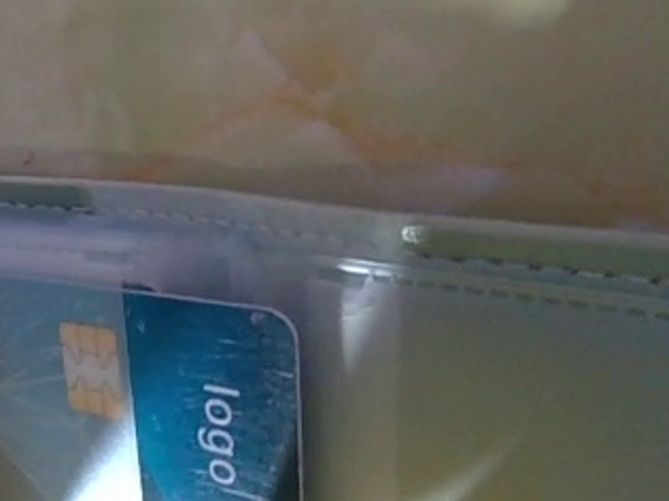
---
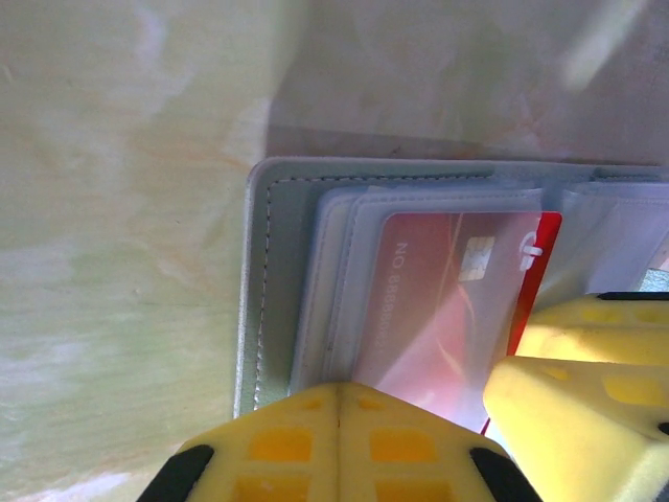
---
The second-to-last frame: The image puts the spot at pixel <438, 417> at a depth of 8 cm.
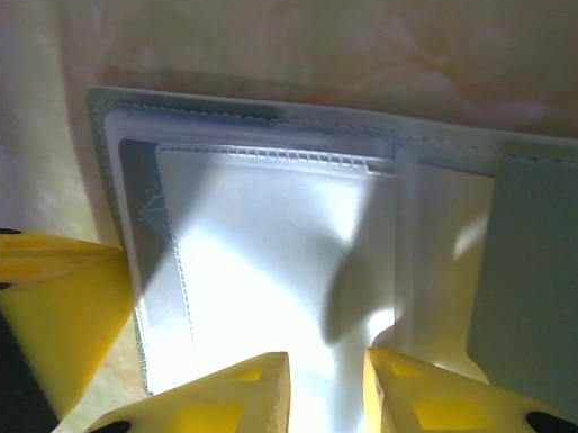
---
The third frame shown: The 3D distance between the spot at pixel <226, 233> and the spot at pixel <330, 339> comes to 4 cm.
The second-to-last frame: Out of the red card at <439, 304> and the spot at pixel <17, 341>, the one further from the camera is the red card at <439, 304>.
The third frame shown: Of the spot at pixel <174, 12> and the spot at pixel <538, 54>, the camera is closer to the spot at pixel <538, 54>.
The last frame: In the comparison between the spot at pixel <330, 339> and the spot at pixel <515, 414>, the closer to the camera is the spot at pixel <515, 414>.
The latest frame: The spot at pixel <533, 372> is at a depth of 8 cm.
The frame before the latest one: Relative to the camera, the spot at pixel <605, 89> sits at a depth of 11 cm.
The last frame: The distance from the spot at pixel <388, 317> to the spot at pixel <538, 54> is 6 cm.
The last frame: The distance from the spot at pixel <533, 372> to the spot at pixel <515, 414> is 2 cm.
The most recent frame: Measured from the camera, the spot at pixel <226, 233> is 11 cm away.
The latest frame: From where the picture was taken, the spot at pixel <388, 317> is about 10 cm away.
